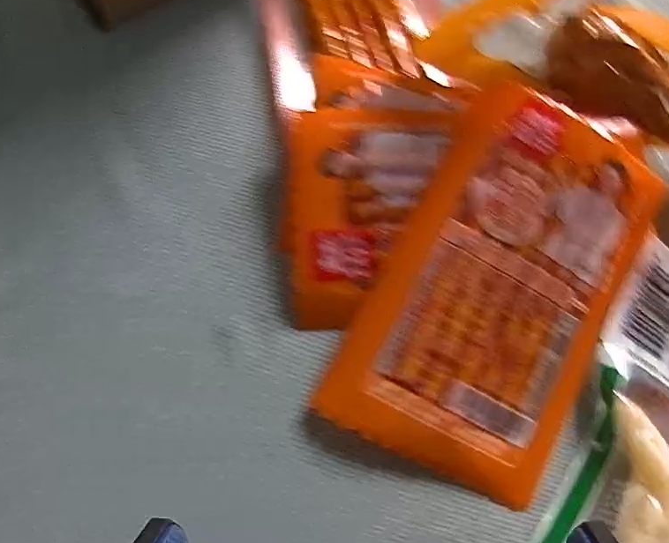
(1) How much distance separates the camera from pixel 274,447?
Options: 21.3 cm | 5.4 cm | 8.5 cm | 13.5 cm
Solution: 13.5 cm
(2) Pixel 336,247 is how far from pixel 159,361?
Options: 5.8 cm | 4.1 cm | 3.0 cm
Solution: 5.8 cm
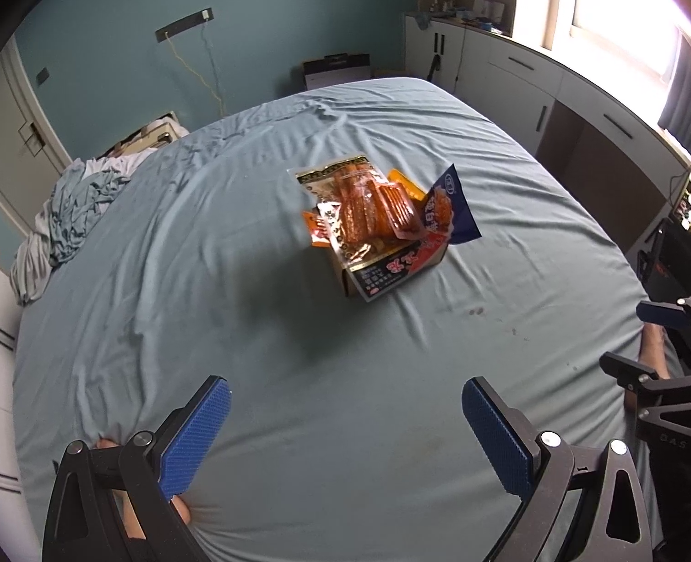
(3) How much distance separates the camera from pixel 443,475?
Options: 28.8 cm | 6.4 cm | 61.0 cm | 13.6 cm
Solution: 28.8 cm
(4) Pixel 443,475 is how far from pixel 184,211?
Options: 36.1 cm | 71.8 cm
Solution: 71.8 cm
